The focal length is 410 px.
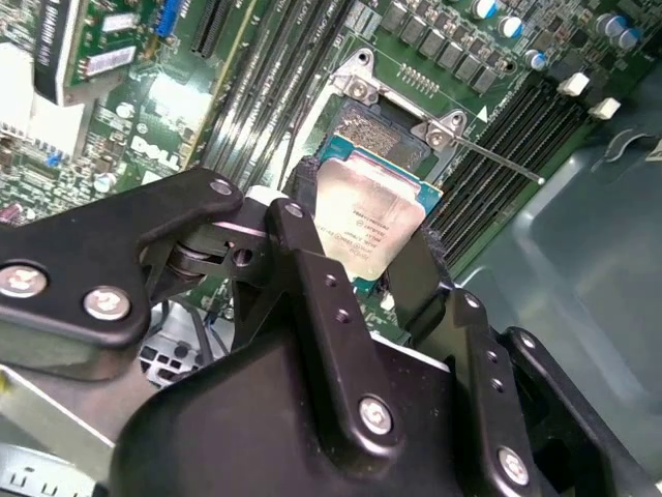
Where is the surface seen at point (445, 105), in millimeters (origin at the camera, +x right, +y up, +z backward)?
(57, 70, -203)

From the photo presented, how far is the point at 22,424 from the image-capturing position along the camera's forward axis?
0.060m

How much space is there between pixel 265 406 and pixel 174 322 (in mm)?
269

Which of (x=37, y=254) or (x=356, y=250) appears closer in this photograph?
(x=37, y=254)

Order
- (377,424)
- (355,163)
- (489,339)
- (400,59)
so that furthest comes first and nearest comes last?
(400,59) > (355,163) > (489,339) > (377,424)

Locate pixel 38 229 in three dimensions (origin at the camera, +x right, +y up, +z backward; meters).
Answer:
(-0.048, 0.003, -0.067)

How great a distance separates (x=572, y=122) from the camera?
0.200 m

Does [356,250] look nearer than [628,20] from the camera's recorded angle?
Yes

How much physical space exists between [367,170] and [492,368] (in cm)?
7.7

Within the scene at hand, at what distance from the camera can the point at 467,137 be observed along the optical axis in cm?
21.0

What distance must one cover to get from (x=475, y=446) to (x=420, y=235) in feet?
0.292

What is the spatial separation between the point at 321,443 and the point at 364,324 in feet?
0.081

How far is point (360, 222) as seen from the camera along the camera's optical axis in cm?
14.8

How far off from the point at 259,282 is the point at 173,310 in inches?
8.56

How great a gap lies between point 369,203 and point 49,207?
20.7 cm

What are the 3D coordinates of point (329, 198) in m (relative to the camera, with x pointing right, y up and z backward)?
(0.000, 0.017, -0.144)

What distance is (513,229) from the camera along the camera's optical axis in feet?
0.764

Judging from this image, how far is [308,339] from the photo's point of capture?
0.074 meters

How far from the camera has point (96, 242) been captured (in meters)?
0.071

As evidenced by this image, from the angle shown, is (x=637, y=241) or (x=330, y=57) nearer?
(x=637, y=241)

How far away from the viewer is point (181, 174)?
10.2 centimetres

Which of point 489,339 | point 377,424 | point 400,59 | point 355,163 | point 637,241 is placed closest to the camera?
point 377,424

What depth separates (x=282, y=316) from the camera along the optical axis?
9.0 centimetres
